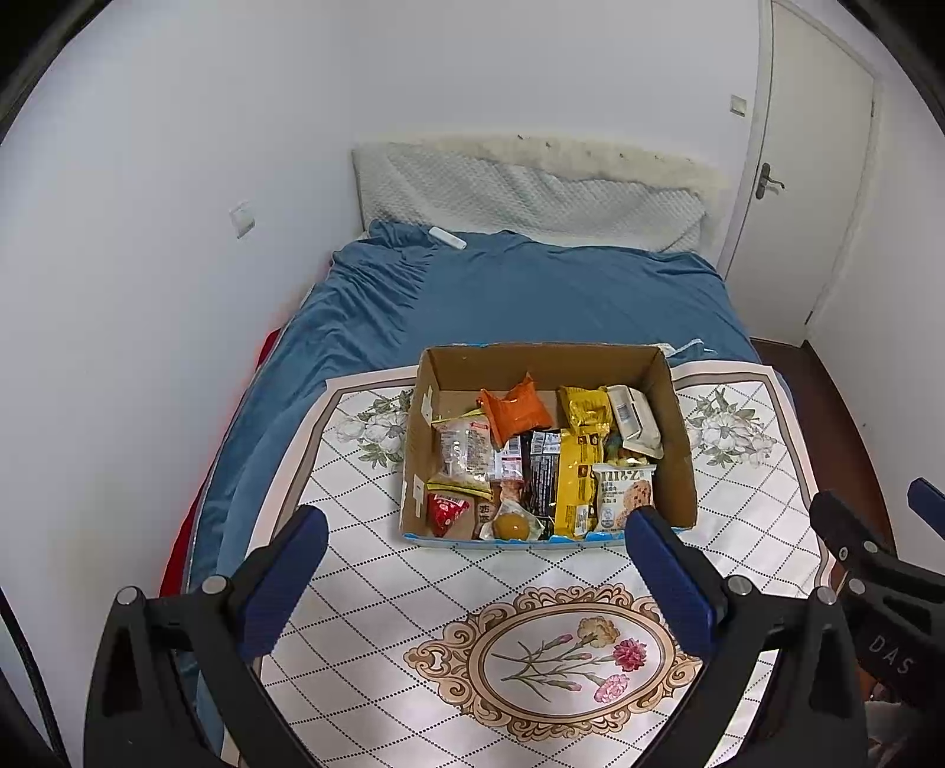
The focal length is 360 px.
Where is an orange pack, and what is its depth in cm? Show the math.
Position in the image: (517, 408)
Opposite edges: (487, 419), (540, 398)
Size in pixels = √((540 - 487)² + (419 - 398)²) = 57 px
True size ≈ 7.9 cm
Depth = focal length · true size / size in pixels = 360 · 7.9 / 57 = 49.9 cm
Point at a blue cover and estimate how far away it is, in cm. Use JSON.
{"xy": [502, 296], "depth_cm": 114.1}
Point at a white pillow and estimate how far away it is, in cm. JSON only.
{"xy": [532, 195], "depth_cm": 130.1}
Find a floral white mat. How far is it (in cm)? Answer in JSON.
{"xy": [367, 562], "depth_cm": 41.1}
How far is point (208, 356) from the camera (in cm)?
68.4
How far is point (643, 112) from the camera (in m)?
0.990
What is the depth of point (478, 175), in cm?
126.8
